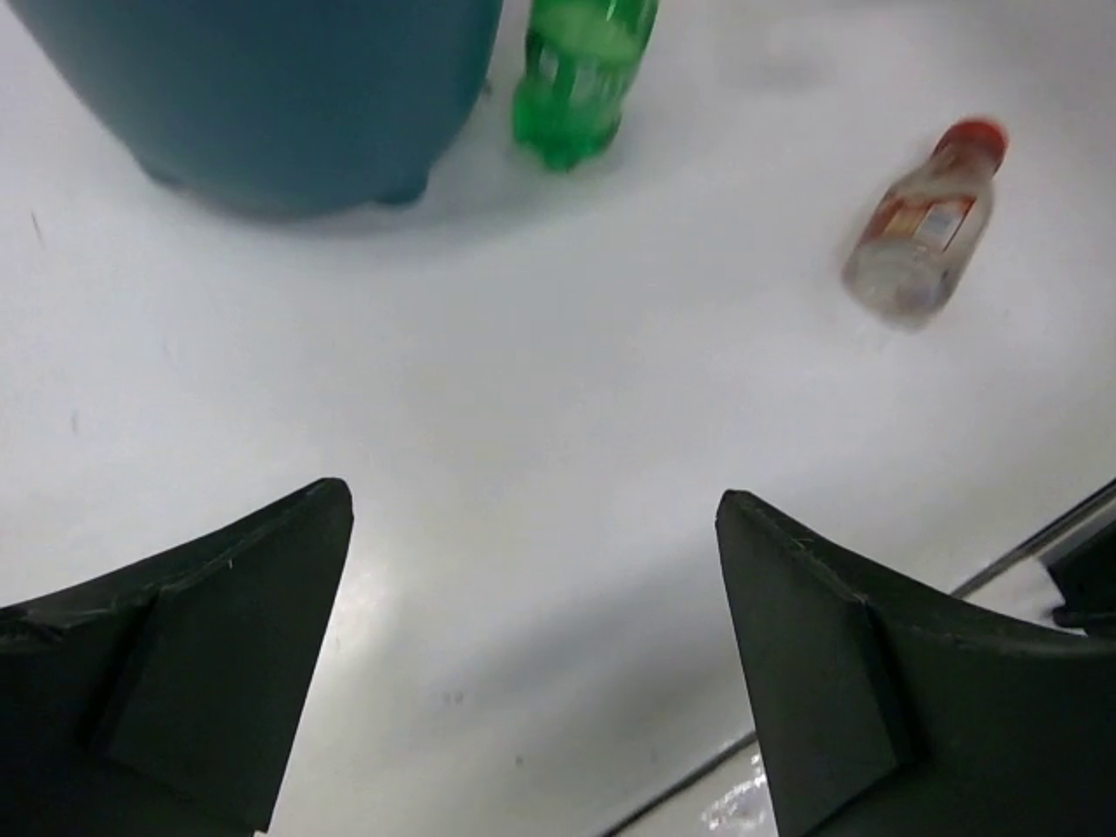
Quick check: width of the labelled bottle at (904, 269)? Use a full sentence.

The real-world width of the labelled bottle at (904, 269) is close to 6.0 cm.

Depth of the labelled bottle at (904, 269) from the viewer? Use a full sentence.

Along the camera's viewing axis, the labelled bottle at (904, 269) is 38.0 cm out.

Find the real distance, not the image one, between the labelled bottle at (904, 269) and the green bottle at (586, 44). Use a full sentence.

The Euclidean distance from the labelled bottle at (904, 269) to the green bottle at (586, 44) measures 21.2 cm.

